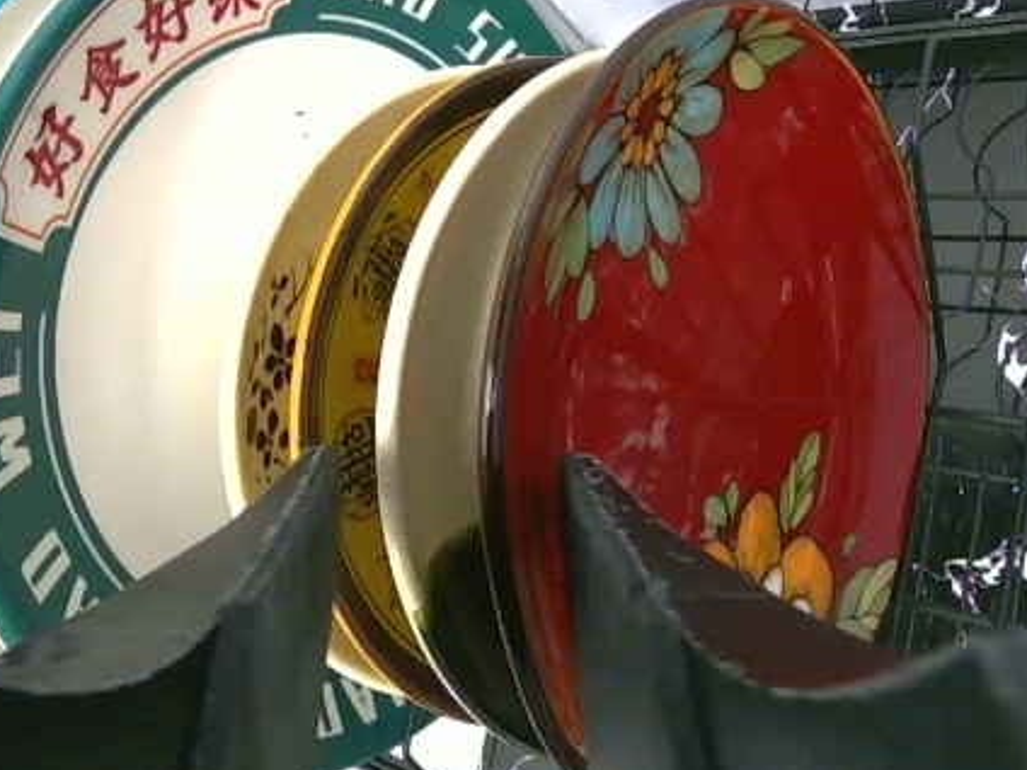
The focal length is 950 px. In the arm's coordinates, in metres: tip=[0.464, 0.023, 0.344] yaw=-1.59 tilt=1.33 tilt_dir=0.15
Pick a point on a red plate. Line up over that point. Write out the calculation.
Red plate: at (713, 328)
Going straight down, the gripper lands at: (483, 480)
Gap right in the image: about 0.028 m
Gap up in the image: about 0.036 m
Image right, in the arm's axes = (cos(yaw), sin(yaw)) = (cos(-1.59), sin(-1.59)) = (-0.019, -1.000)
Image up, in the arm's axes = (-sin(yaw), cos(yaw)) = (1.000, -0.019)
Move = gap right * image right + gap up * image up = 0.028 * (-0.019, -1.000) + 0.036 * (1.000, -0.019) = (0.035, -0.029) m
Target = tip + move = (0.464, 0.023) + (0.035, -0.029) = (0.499, -0.006) m
Length of the move = sqrt(0.035^2 + (-0.029)^2) = 0.045 m
Lined up to begin with (within 0.02 m)? 0.045 >= 0.02, so no
